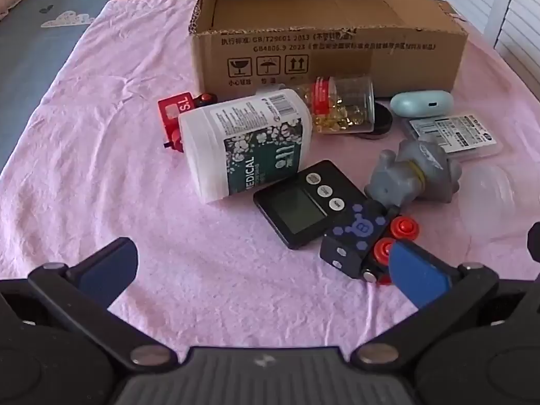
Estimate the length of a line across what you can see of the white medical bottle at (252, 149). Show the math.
Actual span ≈ 6.5 cm
Edges: (236, 99), (264, 187)
Apparent span = √((264 − 236)² + (187 − 99)²) = 92 px
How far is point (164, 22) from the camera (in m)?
0.47
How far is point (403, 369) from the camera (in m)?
0.06
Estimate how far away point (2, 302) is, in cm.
6.5
